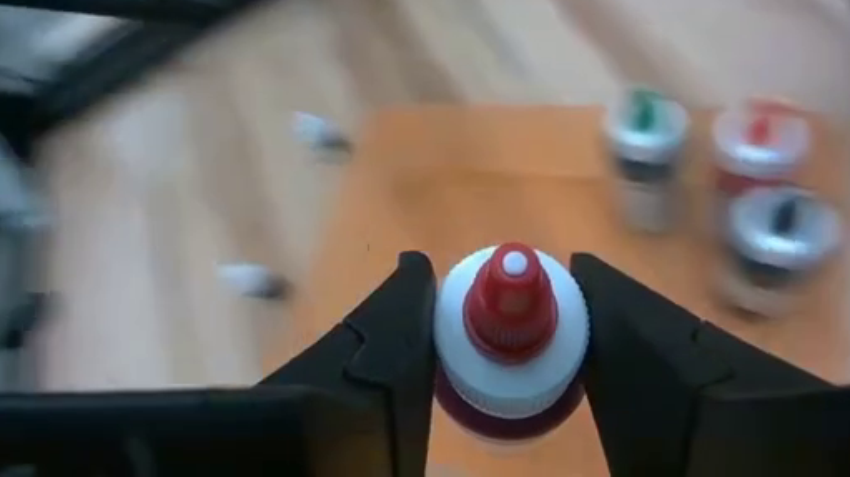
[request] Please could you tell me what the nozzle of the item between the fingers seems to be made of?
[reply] It seems to be made of plastic.
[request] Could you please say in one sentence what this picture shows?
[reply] A black gripper is closed around a bottle with a red nozzle and a white collar, above an orange surface with three other containers on it.
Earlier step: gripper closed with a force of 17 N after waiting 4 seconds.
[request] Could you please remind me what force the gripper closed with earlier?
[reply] 17 N
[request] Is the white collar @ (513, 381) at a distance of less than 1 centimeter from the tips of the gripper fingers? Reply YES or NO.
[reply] NO.
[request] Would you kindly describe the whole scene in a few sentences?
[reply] In the foreground, two dark gripper fingers hold a bottle with a red tip and a white collar. Behind it, out of focus, an orange surface holds three containers with pale tops and green, red and black tips. Two small pale and dark objects lie to the left on a light brown streaked surface.
